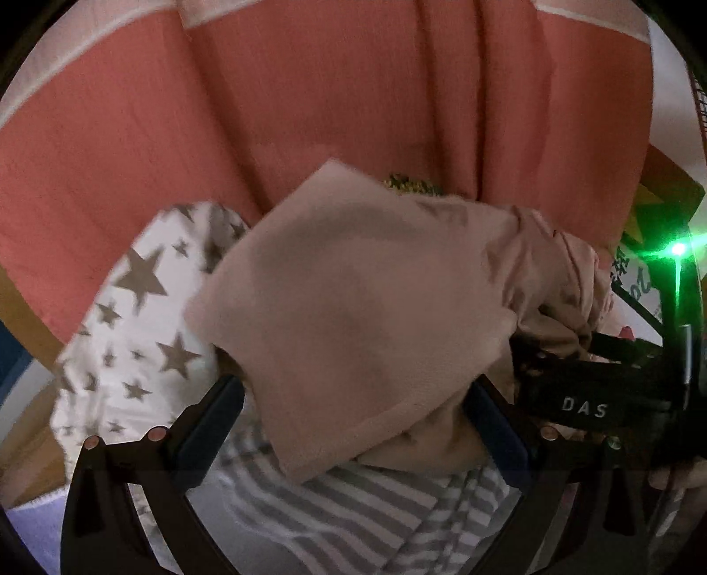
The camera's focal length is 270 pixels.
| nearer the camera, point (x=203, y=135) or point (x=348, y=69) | point (x=348, y=69) |
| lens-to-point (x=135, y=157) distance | 17 cm |
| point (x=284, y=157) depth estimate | 20 cm |
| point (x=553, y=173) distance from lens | 16 cm |
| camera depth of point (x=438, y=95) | 15 cm |
